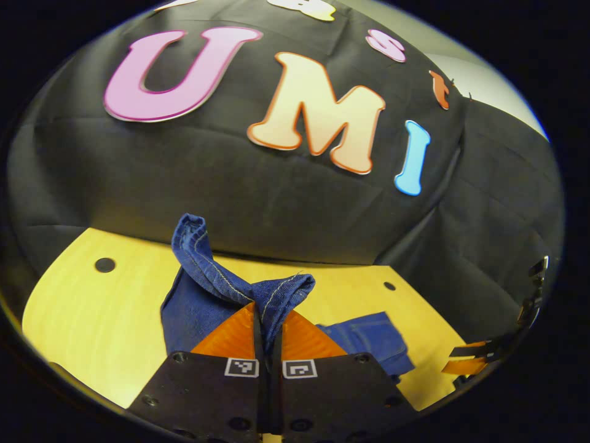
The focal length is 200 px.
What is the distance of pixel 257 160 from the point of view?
38.1cm

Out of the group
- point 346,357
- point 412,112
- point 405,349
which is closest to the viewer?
point 346,357

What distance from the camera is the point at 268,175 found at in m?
0.40

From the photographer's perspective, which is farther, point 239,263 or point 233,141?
point 239,263

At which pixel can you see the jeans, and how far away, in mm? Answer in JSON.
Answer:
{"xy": [224, 289], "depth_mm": 137}

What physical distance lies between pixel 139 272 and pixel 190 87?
0.44 meters

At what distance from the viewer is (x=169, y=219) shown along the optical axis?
0.39 m

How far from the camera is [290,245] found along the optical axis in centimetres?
52.0

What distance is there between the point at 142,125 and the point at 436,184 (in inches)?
35.89

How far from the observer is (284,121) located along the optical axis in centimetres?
35.6

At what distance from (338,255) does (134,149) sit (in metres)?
0.62

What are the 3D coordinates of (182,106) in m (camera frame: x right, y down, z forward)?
(-0.207, -0.256, 0.270)

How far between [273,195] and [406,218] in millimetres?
473

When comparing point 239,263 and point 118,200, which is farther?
point 239,263

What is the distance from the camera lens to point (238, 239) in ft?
1.52

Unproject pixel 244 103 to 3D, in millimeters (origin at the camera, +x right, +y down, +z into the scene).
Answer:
(-90, -265, 312)

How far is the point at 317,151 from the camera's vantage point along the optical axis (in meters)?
0.41

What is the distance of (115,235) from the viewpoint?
1.163 feet
